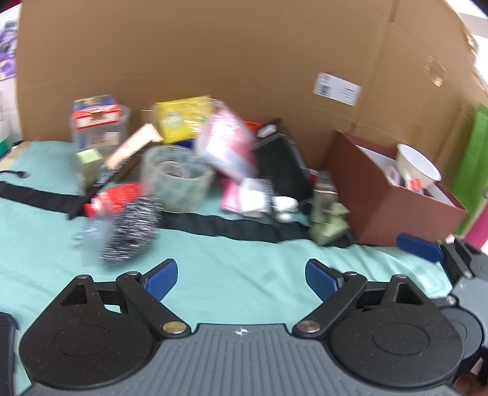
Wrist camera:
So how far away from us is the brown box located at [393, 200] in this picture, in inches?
Around 9.7 in.
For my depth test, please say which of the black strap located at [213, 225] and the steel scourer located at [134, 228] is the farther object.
The black strap.
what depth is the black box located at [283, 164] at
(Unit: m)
Around 0.281 m.
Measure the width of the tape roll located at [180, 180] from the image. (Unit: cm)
Around 8.7 cm.
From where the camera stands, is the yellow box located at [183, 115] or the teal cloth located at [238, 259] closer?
The teal cloth.
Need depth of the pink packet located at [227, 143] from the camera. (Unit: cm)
Around 28.4 cm.
